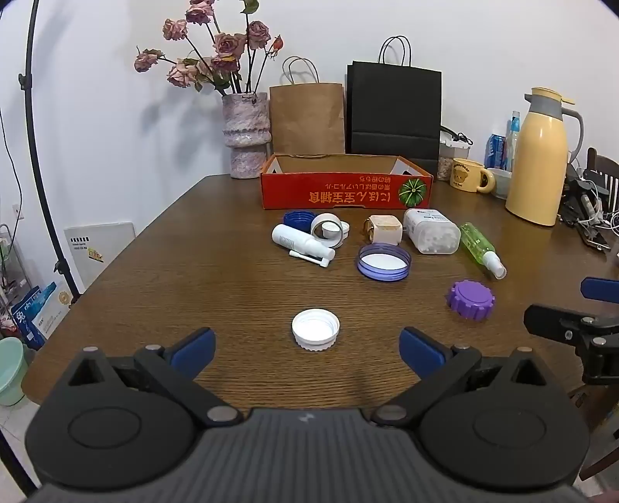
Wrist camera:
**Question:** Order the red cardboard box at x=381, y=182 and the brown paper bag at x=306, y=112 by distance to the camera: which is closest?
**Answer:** the red cardboard box

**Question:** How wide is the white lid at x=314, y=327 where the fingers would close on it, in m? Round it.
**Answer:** ~0.04 metres

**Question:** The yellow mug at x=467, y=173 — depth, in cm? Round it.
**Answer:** ~67 centimetres

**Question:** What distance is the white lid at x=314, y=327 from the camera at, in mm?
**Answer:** ~244 millimetres

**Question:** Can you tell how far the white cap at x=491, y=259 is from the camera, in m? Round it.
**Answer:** ~0.32 metres

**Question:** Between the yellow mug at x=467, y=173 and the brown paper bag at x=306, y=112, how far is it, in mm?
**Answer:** ~470 millimetres

